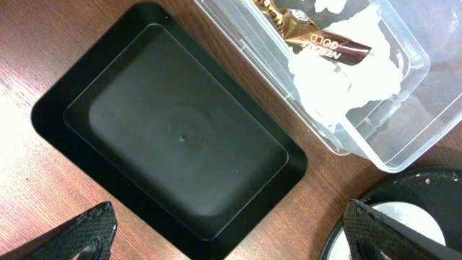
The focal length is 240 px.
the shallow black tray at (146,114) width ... 19.4 cm.
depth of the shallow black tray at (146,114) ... 29.1 cm.
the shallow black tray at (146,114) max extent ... 27.5 cm.
